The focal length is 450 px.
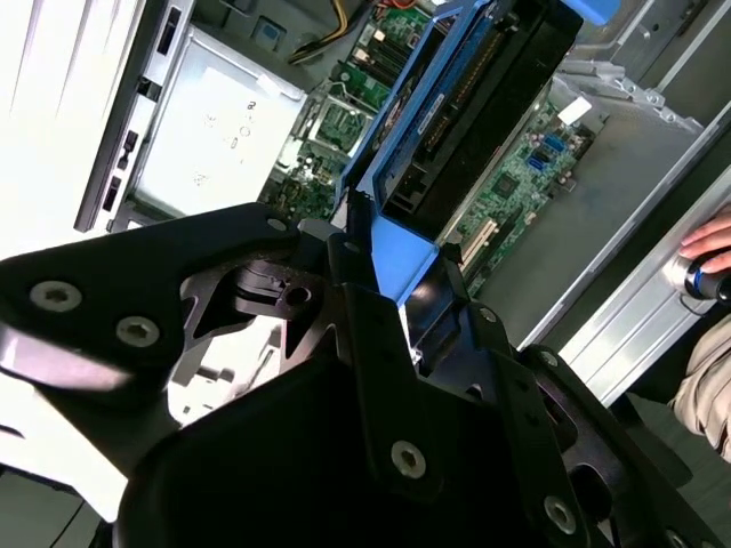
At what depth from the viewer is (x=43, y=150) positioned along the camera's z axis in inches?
11.20

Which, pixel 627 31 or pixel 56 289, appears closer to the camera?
pixel 56 289

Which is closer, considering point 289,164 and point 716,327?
point 289,164

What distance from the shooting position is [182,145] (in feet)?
0.97

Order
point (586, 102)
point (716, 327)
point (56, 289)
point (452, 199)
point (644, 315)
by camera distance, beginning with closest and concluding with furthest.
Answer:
point (56, 289), point (452, 199), point (586, 102), point (644, 315), point (716, 327)

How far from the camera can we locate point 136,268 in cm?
7.7

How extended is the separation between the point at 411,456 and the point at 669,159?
0.34 metres

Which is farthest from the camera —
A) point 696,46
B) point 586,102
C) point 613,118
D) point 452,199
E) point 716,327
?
point 716,327

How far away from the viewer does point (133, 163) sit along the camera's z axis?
0.29 meters

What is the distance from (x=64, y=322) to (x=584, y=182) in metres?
0.45

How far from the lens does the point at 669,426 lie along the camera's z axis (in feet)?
3.51

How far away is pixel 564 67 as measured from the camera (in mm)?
366

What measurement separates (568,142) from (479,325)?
388 mm

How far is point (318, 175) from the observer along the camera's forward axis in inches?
17.54

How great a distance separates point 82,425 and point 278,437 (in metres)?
0.03

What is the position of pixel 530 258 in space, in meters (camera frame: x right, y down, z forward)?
(0.164, -0.013, 0.443)

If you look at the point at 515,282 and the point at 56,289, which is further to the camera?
the point at 515,282

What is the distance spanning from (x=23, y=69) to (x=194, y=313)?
272 millimetres

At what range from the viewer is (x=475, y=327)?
116mm

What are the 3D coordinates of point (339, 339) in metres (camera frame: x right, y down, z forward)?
(-0.005, 0.013, 0.087)

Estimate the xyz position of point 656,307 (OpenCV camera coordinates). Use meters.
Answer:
(0.354, 0.044, 0.542)

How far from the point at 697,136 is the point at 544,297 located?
0.16 meters

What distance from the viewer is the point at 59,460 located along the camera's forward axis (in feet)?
0.22
